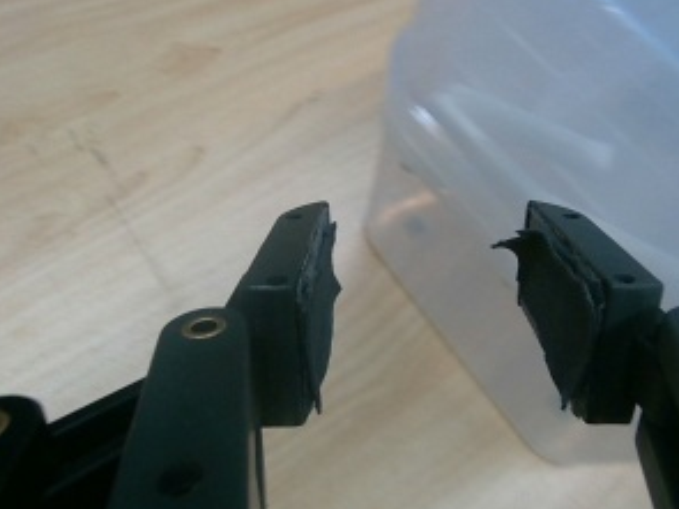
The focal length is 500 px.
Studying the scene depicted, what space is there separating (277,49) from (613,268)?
29.8cm

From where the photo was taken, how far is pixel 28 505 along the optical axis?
2.35 inches

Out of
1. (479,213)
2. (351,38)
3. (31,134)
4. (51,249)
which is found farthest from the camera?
(351,38)

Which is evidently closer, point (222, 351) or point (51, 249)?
point (222, 351)

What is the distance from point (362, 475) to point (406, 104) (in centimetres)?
16.0

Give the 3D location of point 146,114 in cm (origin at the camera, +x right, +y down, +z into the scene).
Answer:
(-11.0, -8.1, 30.1)

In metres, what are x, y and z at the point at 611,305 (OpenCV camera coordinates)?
(0.042, 0.008, 0.074)

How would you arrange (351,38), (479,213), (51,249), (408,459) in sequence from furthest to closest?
(351,38) → (51,249) → (408,459) → (479,213)

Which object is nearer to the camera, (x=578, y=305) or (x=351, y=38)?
(x=578, y=305)

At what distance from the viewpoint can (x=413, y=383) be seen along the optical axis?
0.241m

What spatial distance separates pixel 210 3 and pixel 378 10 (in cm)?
11.4

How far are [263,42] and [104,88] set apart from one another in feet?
0.327

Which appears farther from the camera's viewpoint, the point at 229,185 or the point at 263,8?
the point at 263,8

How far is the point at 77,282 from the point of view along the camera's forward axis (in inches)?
10.03

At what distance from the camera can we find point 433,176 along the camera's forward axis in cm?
17.5

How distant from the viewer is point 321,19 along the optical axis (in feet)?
1.131

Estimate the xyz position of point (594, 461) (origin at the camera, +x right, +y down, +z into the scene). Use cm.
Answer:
(12.4, 10.1, 23.0)

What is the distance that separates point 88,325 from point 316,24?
0.772 feet

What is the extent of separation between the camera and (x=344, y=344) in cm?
24.8

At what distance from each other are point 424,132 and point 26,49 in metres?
0.265

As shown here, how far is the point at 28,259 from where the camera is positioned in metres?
0.258

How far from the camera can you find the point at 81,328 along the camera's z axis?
245 mm

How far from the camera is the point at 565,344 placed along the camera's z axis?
8.6cm
